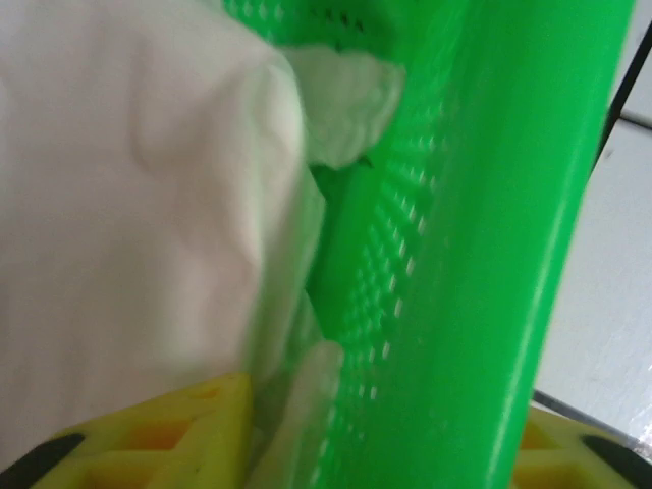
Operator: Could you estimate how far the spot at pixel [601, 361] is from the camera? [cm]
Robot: Roughly 13.3 centimetres.
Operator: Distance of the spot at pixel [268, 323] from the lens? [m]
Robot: Roughly 0.106 metres.
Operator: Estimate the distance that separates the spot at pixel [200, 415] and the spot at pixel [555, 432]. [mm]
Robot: Roughly 61 millimetres.
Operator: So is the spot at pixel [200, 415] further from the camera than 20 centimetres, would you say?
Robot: No.
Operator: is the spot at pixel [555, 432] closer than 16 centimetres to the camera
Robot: Yes.
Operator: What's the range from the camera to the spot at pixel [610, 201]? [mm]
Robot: Roughly 137 millimetres.
